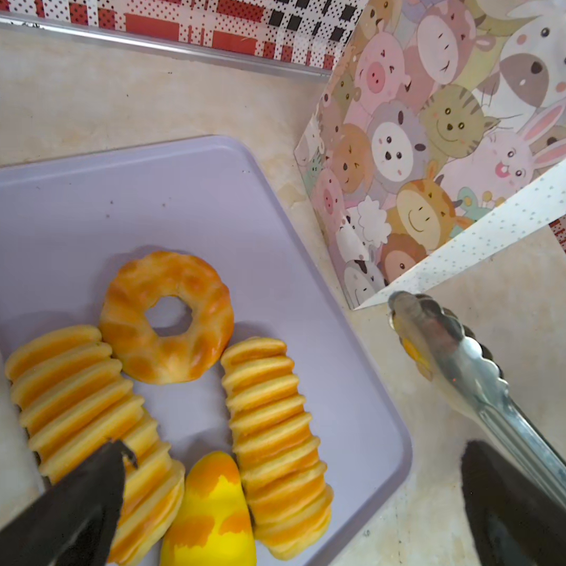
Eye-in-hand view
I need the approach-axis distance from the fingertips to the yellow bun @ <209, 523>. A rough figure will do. around 0.07 m
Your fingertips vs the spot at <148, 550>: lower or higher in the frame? higher
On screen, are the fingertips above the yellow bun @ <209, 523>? yes
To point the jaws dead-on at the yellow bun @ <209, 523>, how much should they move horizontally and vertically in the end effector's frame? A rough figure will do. 0.05 m to the left and 0.15 m down
